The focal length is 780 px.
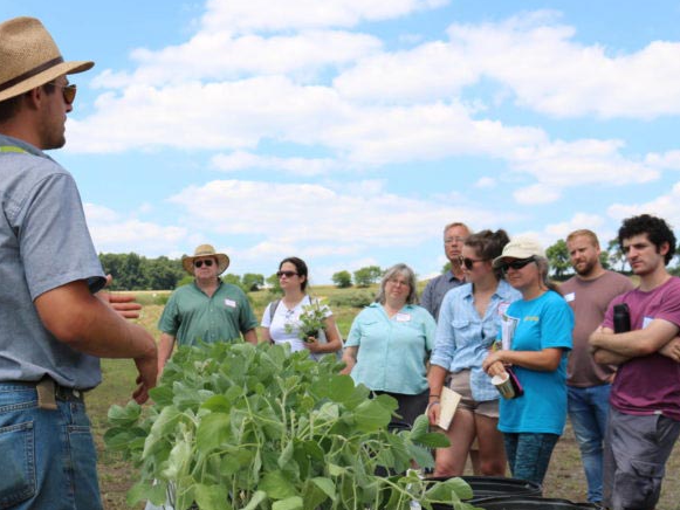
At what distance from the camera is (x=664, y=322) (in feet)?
13.8

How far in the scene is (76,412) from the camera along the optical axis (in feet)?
5.84

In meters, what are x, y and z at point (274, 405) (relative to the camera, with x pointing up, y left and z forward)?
(-0.26, 0.11, 1.34)

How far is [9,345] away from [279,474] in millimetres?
826

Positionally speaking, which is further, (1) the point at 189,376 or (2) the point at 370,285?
(2) the point at 370,285

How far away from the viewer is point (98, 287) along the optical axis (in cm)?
172

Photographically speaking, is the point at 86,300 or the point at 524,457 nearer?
the point at 86,300

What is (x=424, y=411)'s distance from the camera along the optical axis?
5372 mm

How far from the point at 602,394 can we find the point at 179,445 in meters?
4.79

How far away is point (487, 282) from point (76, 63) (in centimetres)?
332

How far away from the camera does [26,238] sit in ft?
5.42

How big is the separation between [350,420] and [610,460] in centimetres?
360

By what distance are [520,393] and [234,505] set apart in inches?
119

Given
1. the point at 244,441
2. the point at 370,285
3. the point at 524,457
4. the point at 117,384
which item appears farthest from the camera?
the point at 370,285

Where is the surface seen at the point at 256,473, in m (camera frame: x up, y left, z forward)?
(-0.33, 0.13, 1.18)

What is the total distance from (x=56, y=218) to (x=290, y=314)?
497cm

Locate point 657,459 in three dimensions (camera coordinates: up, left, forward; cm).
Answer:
(-107, -165, 419)

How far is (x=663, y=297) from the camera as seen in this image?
4326 mm

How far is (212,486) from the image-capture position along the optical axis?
46.4 inches

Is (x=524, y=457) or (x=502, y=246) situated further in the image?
(x=502, y=246)

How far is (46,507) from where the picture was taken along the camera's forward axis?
65.8 inches

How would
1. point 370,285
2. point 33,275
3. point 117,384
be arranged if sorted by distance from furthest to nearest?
point 370,285 > point 117,384 > point 33,275

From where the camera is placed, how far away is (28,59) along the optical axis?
1.83 metres
